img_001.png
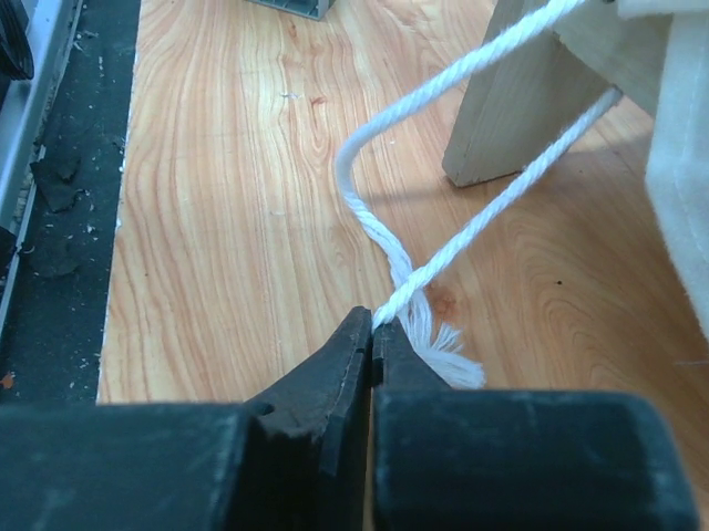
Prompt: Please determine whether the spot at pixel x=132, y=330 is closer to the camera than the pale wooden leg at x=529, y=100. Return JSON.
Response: {"answer": true}

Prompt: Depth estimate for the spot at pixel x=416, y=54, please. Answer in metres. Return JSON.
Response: {"answer_m": 0.292}

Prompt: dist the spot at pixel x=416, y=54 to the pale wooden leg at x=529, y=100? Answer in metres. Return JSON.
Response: {"answer_m": 0.130}

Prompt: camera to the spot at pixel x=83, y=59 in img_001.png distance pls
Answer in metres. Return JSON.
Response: {"answer_m": 0.277}

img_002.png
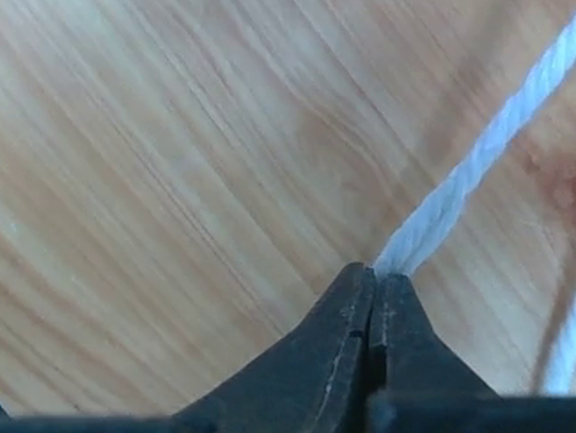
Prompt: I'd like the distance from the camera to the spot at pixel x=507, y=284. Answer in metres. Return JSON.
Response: {"answer_m": 0.150}

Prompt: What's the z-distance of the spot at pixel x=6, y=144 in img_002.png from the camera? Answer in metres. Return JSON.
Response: {"answer_m": 0.157}

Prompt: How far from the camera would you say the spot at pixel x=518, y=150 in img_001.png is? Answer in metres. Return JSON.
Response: {"answer_m": 0.207}

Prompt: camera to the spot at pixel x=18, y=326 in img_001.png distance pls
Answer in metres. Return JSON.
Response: {"answer_m": 0.177}

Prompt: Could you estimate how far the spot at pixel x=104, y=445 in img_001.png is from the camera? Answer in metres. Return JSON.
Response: {"answer_m": 0.034}

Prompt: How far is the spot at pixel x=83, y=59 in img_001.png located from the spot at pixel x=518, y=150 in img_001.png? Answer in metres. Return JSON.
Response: {"answer_m": 0.243}

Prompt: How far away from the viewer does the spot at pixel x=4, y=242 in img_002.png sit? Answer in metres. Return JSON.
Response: {"answer_m": 0.159}

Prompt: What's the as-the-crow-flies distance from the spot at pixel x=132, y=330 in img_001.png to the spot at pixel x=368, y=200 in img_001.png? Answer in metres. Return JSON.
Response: {"answer_m": 0.104}

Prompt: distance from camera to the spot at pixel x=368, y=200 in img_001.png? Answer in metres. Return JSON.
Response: {"answer_m": 0.208}

